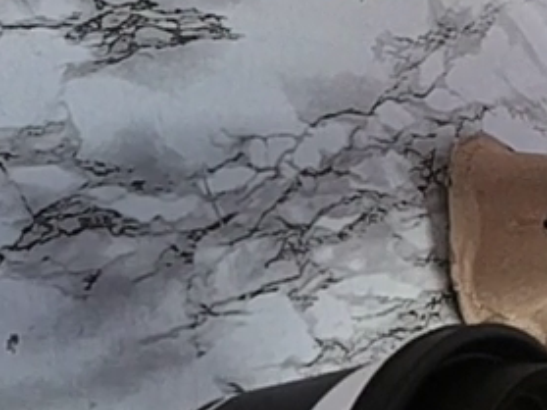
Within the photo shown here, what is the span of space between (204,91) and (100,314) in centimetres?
9.2

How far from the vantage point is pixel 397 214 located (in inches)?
11.01

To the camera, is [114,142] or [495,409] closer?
[495,409]

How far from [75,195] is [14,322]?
0.045 meters

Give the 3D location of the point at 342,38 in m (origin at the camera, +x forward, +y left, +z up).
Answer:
(0.290, -0.030, 0.075)

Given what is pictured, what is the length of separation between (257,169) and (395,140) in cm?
7.5

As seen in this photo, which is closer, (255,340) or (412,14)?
(255,340)

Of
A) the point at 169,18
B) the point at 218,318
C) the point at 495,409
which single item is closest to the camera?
the point at 495,409

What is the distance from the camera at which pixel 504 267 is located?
27.1 centimetres

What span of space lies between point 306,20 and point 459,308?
144 mm

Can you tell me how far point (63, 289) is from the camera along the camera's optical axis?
0.196m

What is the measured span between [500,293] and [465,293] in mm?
15

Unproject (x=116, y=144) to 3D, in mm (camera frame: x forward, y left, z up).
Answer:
(218, 52, 21)

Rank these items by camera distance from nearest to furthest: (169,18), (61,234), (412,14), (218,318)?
(61,234) → (218,318) → (169,18) → (412,14)

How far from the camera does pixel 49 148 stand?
20.5cm

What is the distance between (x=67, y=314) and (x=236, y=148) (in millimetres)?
88

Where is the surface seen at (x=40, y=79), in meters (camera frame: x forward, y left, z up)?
(0.209, 0.077, 0.043)

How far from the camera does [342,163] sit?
27.0 cm

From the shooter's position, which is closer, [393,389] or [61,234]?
[393,389]

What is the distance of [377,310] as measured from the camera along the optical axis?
26.1cm

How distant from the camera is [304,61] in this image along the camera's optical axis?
27.4 cm

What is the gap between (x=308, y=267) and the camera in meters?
0.247

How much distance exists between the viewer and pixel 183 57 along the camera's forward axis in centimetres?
24.1
